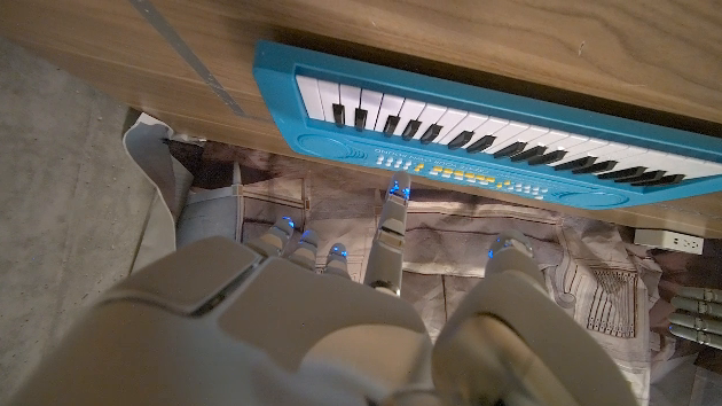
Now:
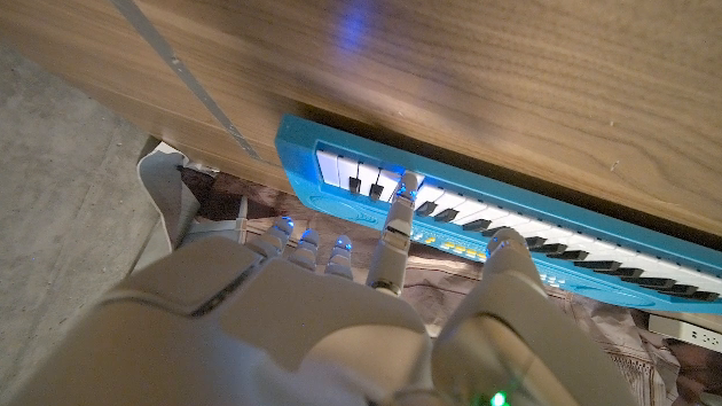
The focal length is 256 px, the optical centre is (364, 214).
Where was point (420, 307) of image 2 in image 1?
[419, 250]
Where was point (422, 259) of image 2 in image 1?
[417, 203]
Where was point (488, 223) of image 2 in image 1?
[471, 134]
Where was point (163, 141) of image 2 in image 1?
[143, 112]
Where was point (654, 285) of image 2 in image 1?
[626, 175]
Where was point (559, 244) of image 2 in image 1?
[539, 147]
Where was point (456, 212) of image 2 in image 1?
[440, 128]
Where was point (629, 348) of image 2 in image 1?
[616, 261]
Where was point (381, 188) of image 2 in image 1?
[365, 113]
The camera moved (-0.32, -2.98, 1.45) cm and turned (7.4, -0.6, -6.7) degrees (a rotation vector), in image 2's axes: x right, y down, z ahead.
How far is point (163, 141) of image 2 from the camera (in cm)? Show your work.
In image 1: (143, 112)
Lens distortion: small, but non-square pixels can throw off triangulation
Depth ≈ 48.2 cm
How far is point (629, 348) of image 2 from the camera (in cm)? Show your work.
In image 1: (616, 261)
Lens distortion: small, but non-square pixels can throw off triangulation
Depth ≈ 71.9 cm
